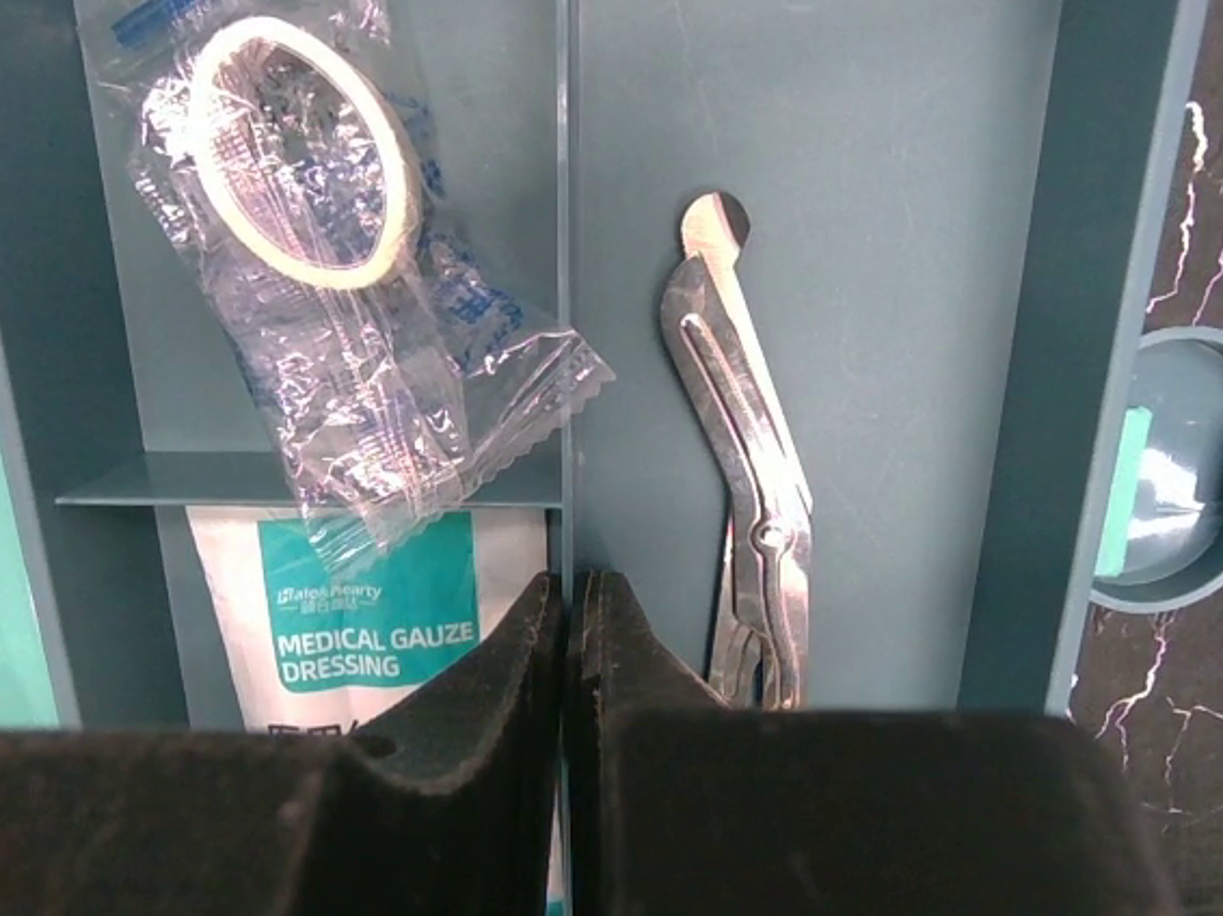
- Can you estimate how wide the bagged tape roll at (x=264, y=191) actually is? Tell me briefly.
- Maybe 3.7cm.
- Need depth of the bagged tape roll at (x=264, y=191) from the camera. Tell me briefly.
- It's roughly 11.8cm from the lens.
